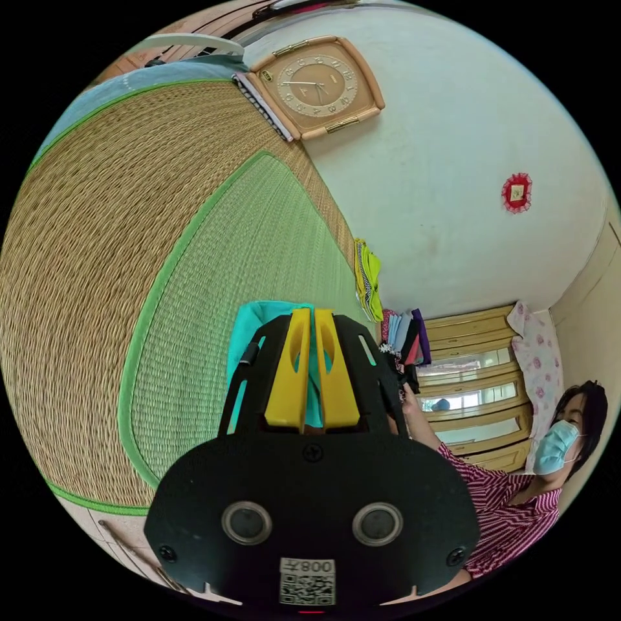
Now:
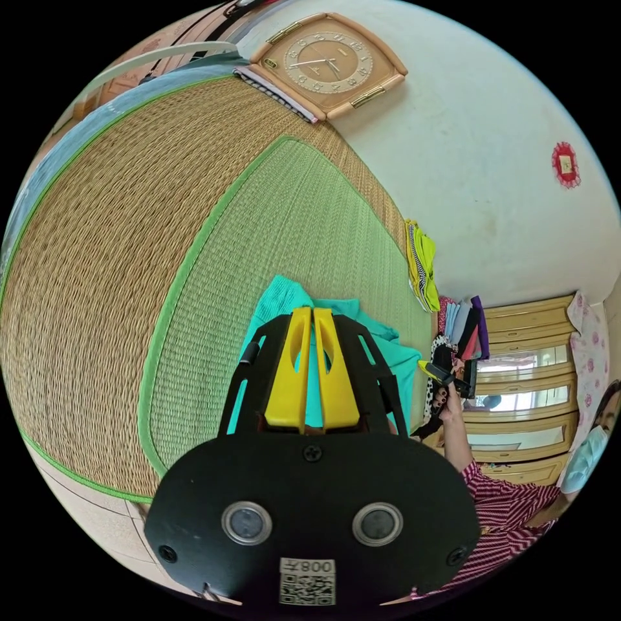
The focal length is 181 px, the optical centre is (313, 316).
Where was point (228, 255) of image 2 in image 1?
[211, 252]
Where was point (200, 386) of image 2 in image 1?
[183, 375]
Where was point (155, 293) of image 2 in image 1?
[143, 277]
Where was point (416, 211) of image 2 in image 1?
[365, 231]
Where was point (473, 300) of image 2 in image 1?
[413, 312]
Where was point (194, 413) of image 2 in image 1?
[176, 403]
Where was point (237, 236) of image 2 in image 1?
[219, 236]
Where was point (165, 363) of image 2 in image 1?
[149, 349]
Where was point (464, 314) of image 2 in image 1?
[406, 325]
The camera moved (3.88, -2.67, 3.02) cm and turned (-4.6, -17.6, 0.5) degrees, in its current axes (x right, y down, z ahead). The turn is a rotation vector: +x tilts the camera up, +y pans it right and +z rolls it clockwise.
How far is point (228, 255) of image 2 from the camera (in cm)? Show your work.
Same point in image 1: (211, 252)
Lens distortion: too large to triangulate
Depth ≈ 20.5 cm
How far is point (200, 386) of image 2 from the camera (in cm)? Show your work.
Same point in image 1: (183, 375)
Lens distortion: too large to triangulate
Depth ≈ 16.5 cm
